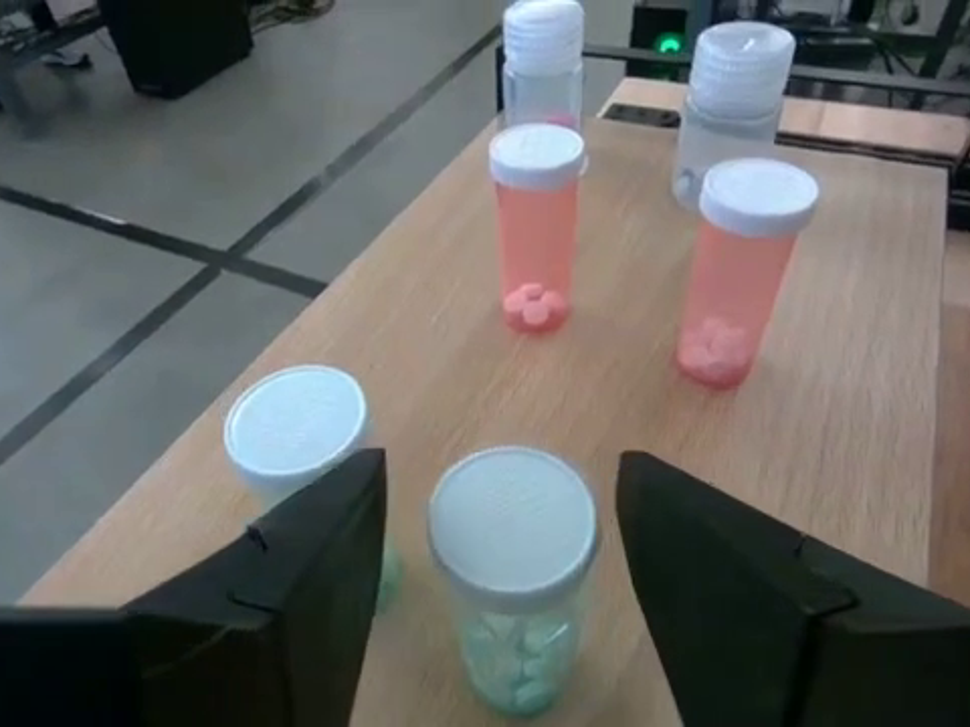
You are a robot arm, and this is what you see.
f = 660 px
> Cutting a strip off one side of this photo to lose the pink bottle seen at column 758, row 192 but keep the white cap seen at column 512, row 505, which side should I cut, right or left?
right
> If this photo were printed on clear film and viewed from the front, would the white cap seen at column 512, row 505 be on the left or right of the pink bottle seen at column 758, row 192?
left
